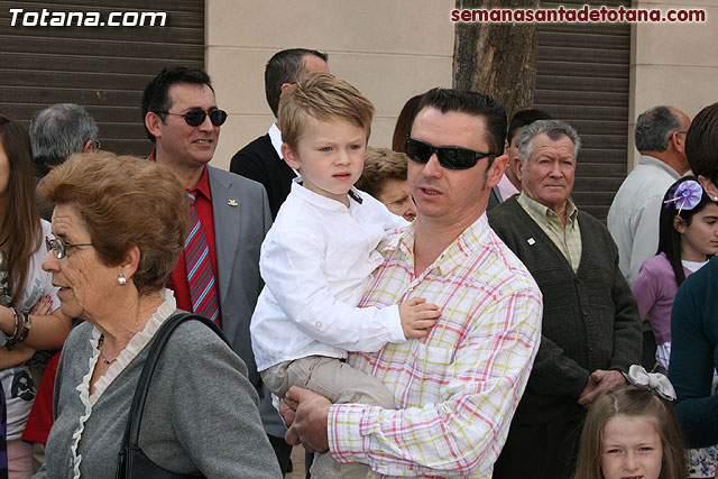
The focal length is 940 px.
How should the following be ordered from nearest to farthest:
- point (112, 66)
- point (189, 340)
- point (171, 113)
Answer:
point (189, 340), point (171, 113), point (112, 66)

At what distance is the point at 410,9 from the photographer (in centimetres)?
1017

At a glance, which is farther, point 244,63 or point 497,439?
point 244,63

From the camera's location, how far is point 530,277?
3027mm

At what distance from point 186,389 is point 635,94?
983cm

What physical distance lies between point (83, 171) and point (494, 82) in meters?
5.01

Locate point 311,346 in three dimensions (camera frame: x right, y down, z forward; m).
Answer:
(-0.17, 0.38, 3.31)

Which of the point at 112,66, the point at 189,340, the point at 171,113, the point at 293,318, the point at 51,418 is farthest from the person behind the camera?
the point at 112,66

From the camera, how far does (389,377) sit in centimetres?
312

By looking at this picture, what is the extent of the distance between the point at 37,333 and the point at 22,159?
2.78 ft

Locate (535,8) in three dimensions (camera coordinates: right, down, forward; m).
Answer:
(1.39, -1.82, 7.41)

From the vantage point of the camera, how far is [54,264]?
287 centimetres

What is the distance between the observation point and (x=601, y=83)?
11469 millimetres

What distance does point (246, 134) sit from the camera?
9.79 metres

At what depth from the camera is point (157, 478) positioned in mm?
2566

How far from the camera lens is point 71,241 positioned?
2.85 m

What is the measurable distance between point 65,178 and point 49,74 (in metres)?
6.89

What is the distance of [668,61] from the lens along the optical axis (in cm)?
1140

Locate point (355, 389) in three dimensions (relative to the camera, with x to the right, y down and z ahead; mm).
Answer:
(-13, 487, 3041)

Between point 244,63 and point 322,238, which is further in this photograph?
point 244,63

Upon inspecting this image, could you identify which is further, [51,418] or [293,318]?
[51,418]

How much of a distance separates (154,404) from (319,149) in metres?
1.34

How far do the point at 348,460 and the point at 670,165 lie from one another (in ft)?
17.5
